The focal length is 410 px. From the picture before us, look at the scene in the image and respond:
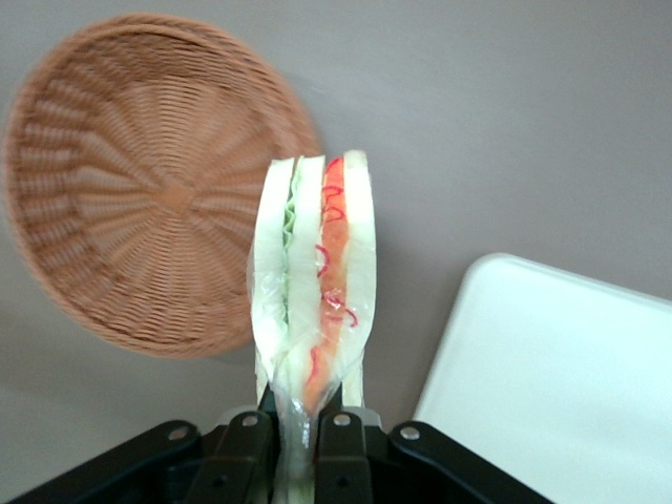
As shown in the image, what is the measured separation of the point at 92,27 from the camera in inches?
12.76

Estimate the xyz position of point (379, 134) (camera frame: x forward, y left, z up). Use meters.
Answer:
(0.375, -0.037, 0.113)

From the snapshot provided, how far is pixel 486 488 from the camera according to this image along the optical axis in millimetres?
88

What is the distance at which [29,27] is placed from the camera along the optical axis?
15.00 inches

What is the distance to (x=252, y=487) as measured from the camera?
0.287 feet

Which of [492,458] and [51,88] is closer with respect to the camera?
[51,88]

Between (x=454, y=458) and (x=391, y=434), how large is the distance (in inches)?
0.70

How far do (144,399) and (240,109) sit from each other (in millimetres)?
331

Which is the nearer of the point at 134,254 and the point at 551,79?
the point at 551,79

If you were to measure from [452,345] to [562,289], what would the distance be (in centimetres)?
11.8

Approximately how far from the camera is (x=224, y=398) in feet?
1.46

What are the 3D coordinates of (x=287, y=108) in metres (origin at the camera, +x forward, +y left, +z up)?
(0.321, 0.041, 0.117)

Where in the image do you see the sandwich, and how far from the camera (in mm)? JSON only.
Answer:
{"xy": [313, 289], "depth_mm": 143}

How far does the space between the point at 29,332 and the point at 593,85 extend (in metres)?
0.62

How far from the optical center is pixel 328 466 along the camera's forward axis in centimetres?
9.0

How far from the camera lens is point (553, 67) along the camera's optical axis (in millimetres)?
352

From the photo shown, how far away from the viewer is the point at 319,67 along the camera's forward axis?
367 millimetres

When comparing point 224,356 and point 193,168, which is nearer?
point 193,168
